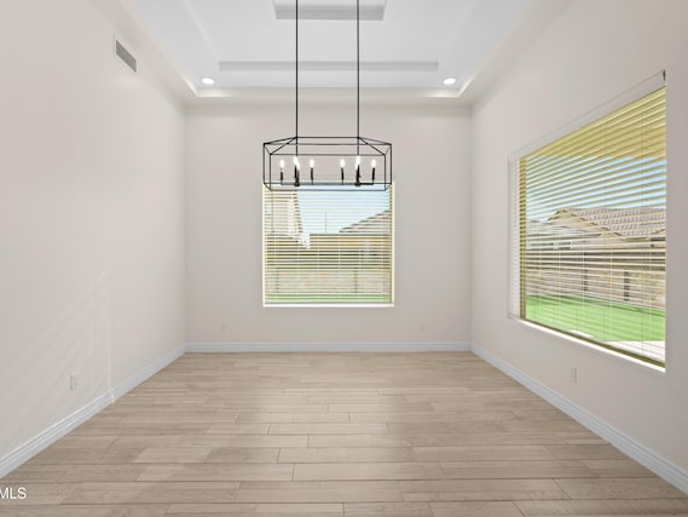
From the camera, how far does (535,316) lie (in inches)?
154

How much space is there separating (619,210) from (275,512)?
2.80 meters

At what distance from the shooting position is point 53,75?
2.64 metres

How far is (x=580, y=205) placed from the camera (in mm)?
3193

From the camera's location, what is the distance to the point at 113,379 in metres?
3.38

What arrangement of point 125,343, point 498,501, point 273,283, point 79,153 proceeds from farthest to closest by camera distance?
point 273,283
point 125,343
point 79,153
point 498,501

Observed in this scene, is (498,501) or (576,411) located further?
(576,411)

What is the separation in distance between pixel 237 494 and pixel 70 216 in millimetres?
2204

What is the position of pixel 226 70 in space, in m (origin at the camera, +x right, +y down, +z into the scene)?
(-1.32, -2.11, 4.48)

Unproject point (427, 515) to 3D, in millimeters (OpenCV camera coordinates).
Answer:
(397, 1227, 1945)

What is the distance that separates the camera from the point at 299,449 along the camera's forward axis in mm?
2571

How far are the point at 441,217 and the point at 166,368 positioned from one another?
379 centimetres

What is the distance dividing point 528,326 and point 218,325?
3.60m

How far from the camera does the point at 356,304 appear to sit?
5.31 m

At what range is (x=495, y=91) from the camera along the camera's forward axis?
4549mm

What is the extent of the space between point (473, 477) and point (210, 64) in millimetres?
4475

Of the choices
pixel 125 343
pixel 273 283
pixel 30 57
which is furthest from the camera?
pixel 273 283

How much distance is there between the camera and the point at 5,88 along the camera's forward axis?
7.31 feet

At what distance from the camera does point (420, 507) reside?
2.00 meters

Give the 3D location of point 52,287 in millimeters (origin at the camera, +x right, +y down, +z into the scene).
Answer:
(-1953, 194, 2621)

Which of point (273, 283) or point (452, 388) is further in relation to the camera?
point (273, 283)

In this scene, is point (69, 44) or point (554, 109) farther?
point (554, 109)

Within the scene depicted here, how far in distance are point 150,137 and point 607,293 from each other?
14.2 ft
